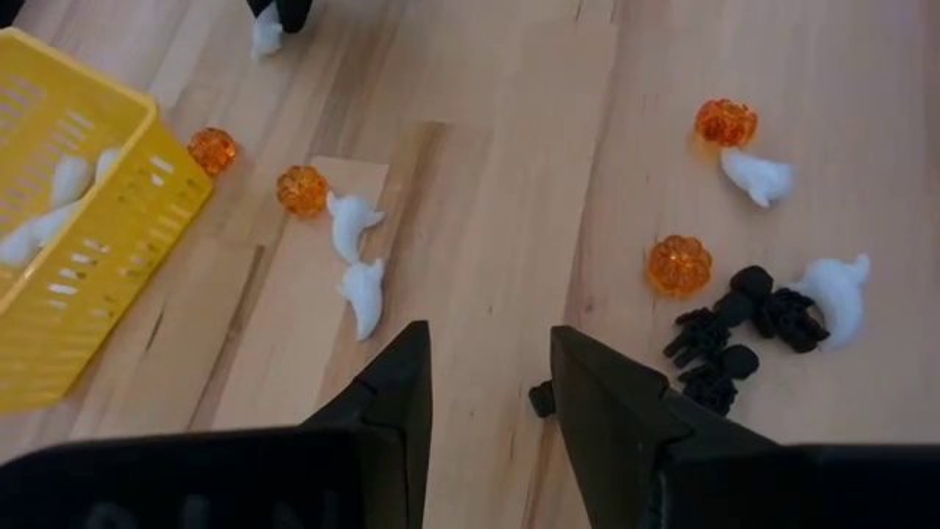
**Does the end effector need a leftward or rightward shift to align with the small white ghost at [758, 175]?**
Hmm, right.

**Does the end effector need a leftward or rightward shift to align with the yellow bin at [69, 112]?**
Hmm, left.

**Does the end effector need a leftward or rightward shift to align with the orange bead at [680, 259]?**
Hmm, right.

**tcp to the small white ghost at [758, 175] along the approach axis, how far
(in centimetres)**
8.7 centimetres forward.

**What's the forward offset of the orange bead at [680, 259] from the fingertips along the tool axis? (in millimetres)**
It's 72 millimetres.

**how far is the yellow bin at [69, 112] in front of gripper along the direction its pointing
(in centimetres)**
16.2 centimetres along the approach axis.

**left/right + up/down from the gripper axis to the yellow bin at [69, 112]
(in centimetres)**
It's 22.1 centimetres left and 4.8 centimetres up in the gripper's frame.

